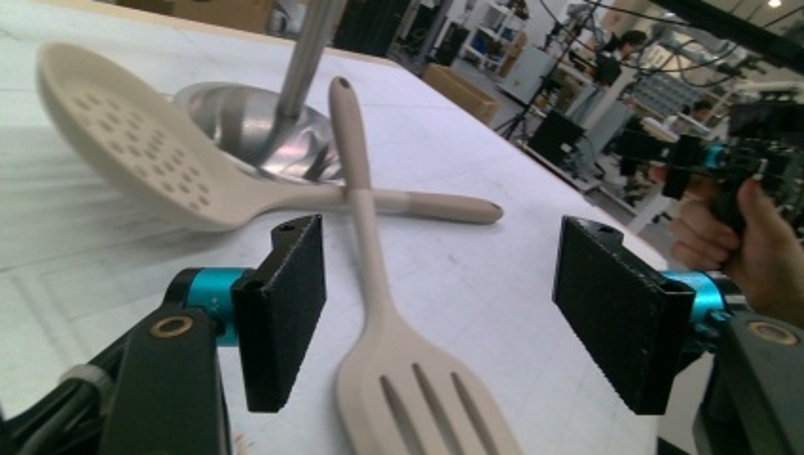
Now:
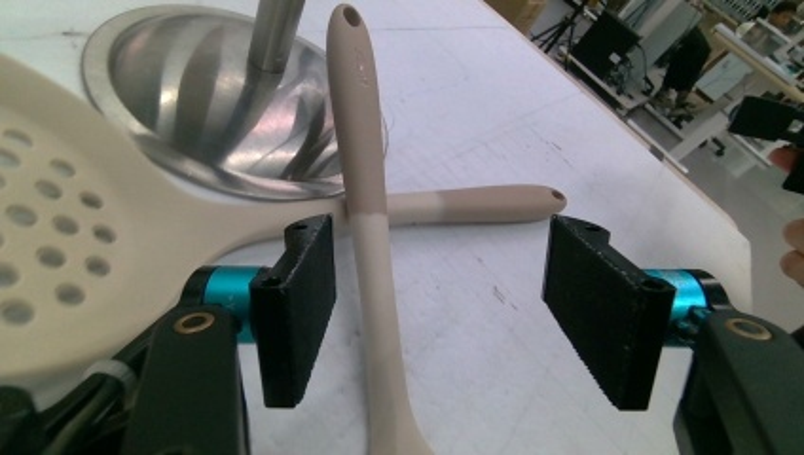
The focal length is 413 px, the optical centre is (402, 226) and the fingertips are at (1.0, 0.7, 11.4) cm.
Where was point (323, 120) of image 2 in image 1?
[326, 153]
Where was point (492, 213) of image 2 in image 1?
[445, 210]
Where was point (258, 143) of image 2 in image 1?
[285, 156]
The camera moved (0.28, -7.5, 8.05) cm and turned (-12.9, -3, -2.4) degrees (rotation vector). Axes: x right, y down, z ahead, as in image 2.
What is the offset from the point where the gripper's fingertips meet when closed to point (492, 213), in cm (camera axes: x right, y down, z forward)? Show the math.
Match in image 1: (445, 210)
Lens distortion: small
Without the rotation = (445, 210) rotated by (12.9, 3, 2.4) degrees = (472, 116)
Shift in y = 116 - 213 = -97 px
Pixels from centre = 116 - 226 = -110 px
Depth = (focal length * move down - pixels from centre * move ahead) / shift = (413 * (-7.5) - (-110) * 8.05) / (-97) = (-3097.5 - (-885.5)) / (-97) = -2212 / (-97) = 22.8 cm
Right of the camera = (x - centre x) * depth / focal length = (492 - 402) * 22.8 / 413 = 5.0 cm
Down from the camera = (y - centre y) * depth / focal length = (213 - 226) * 22.8 / 413 = -0.7 cm
Offset = (right, down, depth) - fingertips = (5.0, -0.7, 22.8) - (1.0, 0.7, 11.4) = (4.0, -1.4, 11.4) cm
If I closed now, would that point be between the fingertips? no
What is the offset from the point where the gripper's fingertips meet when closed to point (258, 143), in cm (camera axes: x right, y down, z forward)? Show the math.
Match in image 1: (285, 156)
Lens distortion: small
Without the rotation = (285, 156) rotated by (12.9, 3, 2.4) degrees = (306, 52)
Shift in y = 52 - 143 = -91 px
Pixels from centre = 52 - 226 = -174 px
Depth = (focal length * move down - pixels from centre * move ahead) / shift = (413 * (-7.5) - (-174) * 8.05) / (-91) = (-3097.5 - (-1400.7)) / (-91) = -1696.8 / (-91) = 18.6 cm
Right of the camera = (x - centre x) * depth / focal length = (258 - 402) * 18.6 / 413 = -6.5 cm
Down from the camera = (y - centre y) * depth / focal length = (143 - 226) * 18.6 / 413 = -3.7 cm
Offset = (right, down, depth) - fingertips = (-6.5, -3.7, 18.6) - (1.0, 0.7, 11.4) = (-7.5, -4.4, 7.2) cm
If I closed now, would that point be between the fingertips? no
